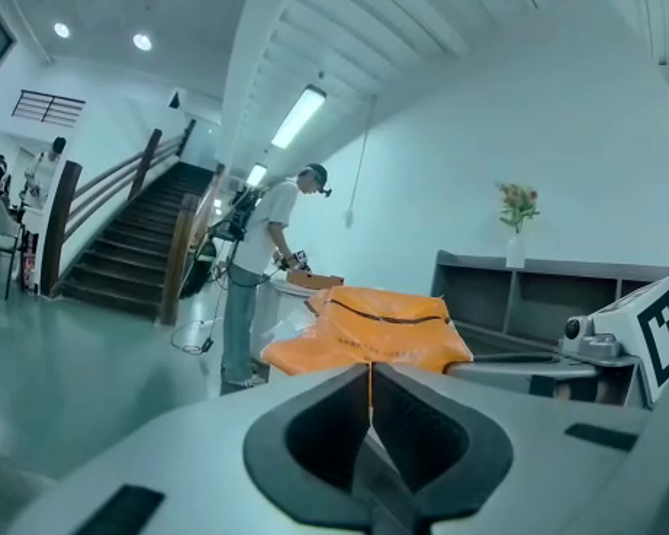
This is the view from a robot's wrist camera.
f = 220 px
Query: Could you check if the point at 264,105 is closer to the camera than 1 m? Answer yes or no.
Result: No
Query: Between the point at 309,157 and the point at 264,105, what's the distance?
Result: 1.027 m
Query: Of the point at 523,316 and the point at 424,334, which is a longer way from the camera?
Result: The point at 523,316
Query: How far from the camera would you say the point at 478,105 is?
Result: 0.838 m
Query: How much is the distance from the point at 523,316 to the point at 478,105?
Result: 1.102 m
Query: Who is nearer to the camera, the point at 309,157 or the point at 515,170?
Result: The point at 515,170
Query: Find out if the point at 364,235 is farther than 0.68 m from the camera
Answer yes or no.
Result: Yes
